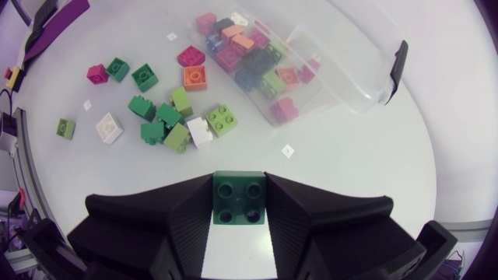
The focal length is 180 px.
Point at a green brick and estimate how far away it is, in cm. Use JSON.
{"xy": [222, 120], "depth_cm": 22.8}
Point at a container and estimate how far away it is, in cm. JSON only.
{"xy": [299, 57], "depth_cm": 9.6}
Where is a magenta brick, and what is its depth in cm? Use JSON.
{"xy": [191, 57], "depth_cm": 24.2}
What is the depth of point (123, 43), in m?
0.26
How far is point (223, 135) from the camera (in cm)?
24.3
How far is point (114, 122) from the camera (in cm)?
20.2
